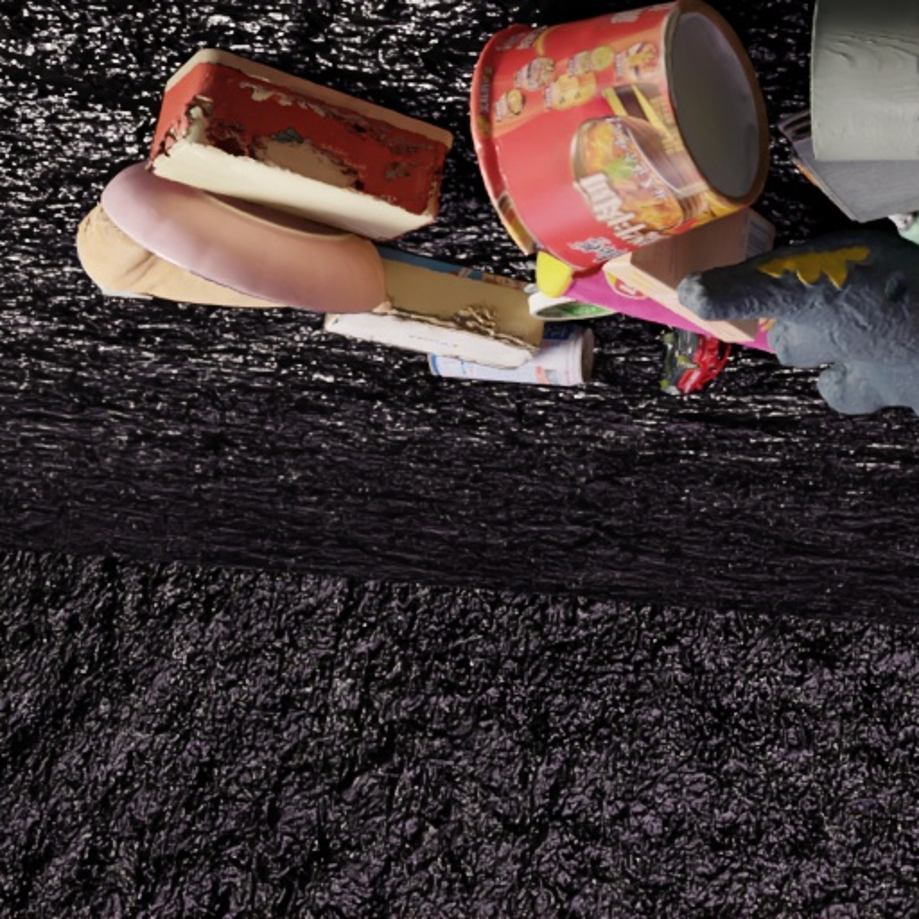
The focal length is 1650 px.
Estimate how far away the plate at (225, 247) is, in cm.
108.6
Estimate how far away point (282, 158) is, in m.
0.979
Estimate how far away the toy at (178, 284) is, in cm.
121.5
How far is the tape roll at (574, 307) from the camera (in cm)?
128.6
